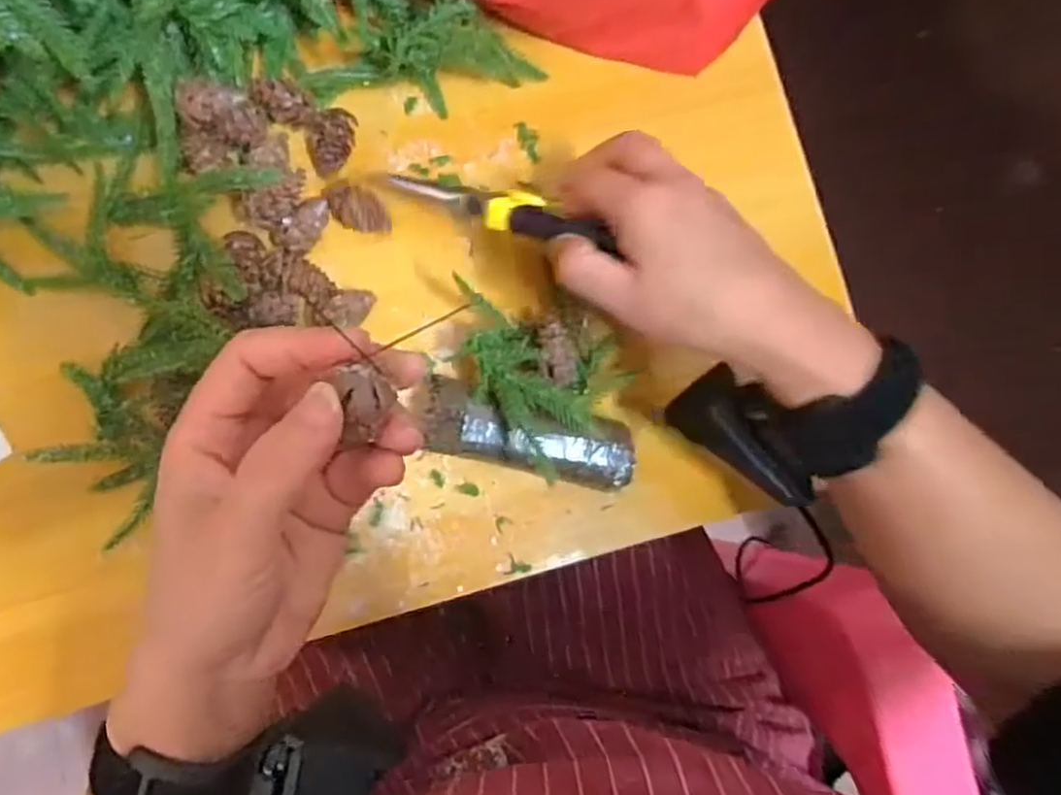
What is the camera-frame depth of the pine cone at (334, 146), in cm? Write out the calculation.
Edges: (330, 107), (330, 176)
Actual span across the view: about 3.7 cm
Span in pixels = 176 - 107 = 69 px
Focal length: about 730 px
Distance = focal length * actual span / span in pixels = 730 * 3.7 / 69 = 39.1 cm
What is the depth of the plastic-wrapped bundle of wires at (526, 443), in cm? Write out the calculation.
Edges: (409, 407), (636, 458)
Actual span across the view: about 12.1 cm
Span in pixels = sqrt((636 - 409)^2 + (458 - 407)^2) = 233 px
Distance = focal length * actual span / span in pixels = 730 * 12.1 / 233 = 37.9 cm
